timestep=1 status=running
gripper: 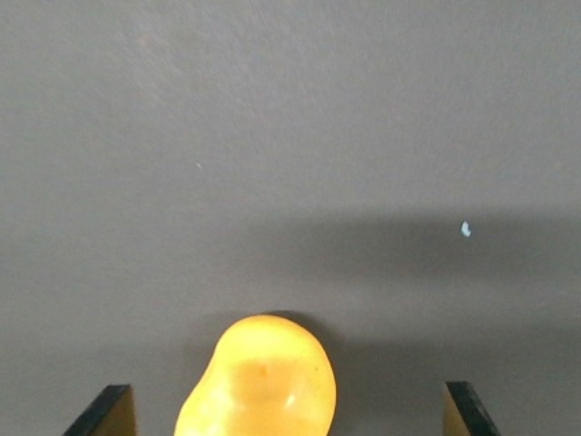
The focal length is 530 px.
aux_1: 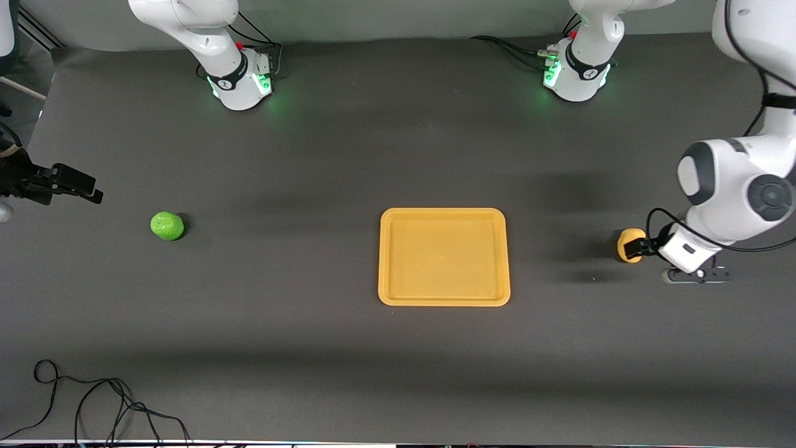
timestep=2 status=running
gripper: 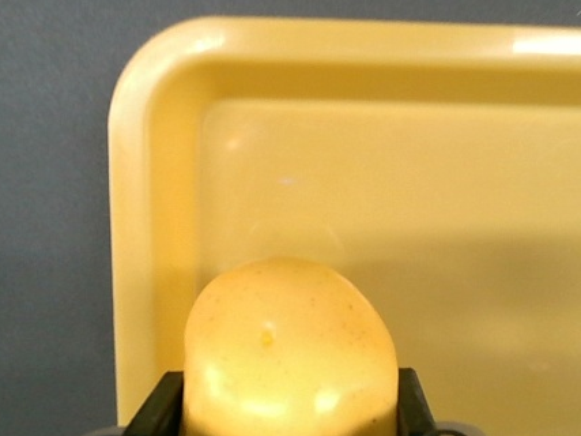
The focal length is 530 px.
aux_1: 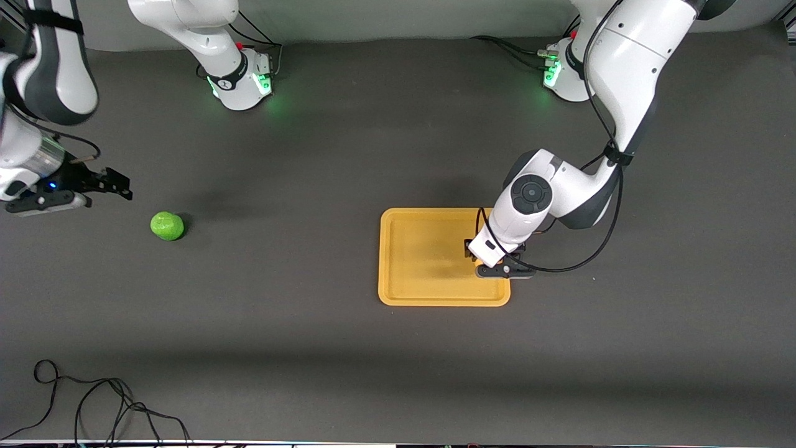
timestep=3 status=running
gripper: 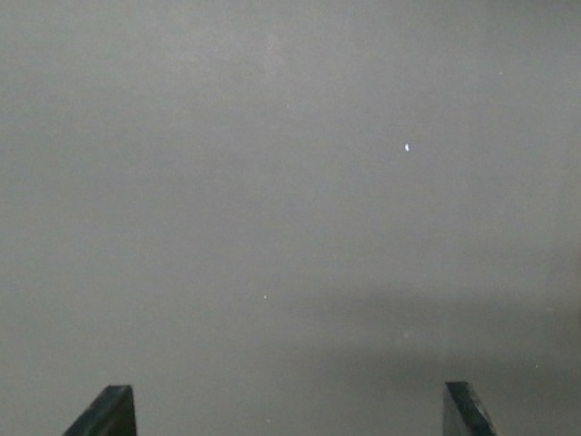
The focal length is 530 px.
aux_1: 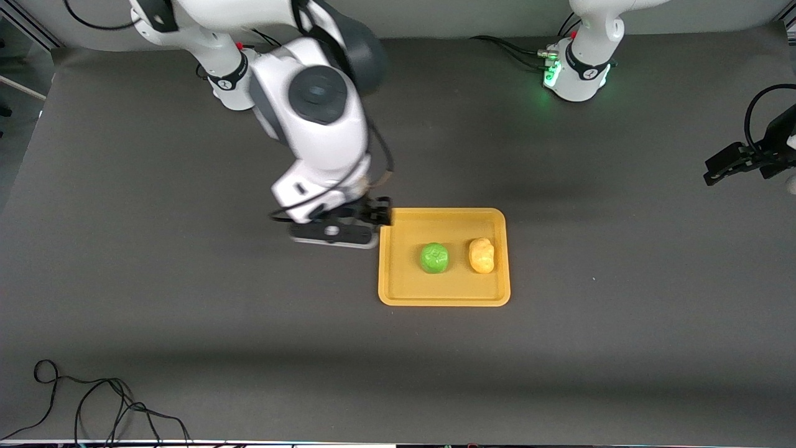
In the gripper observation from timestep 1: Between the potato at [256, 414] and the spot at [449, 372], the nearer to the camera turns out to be the potato at [256, 414].
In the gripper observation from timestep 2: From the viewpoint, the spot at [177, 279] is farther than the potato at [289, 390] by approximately 7 centimeters.
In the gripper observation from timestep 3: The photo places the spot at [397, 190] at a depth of 55 centimeters.
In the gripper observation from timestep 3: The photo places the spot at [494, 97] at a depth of 53 centimeters.
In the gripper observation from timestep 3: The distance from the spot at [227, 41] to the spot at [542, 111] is 33 centimeters.
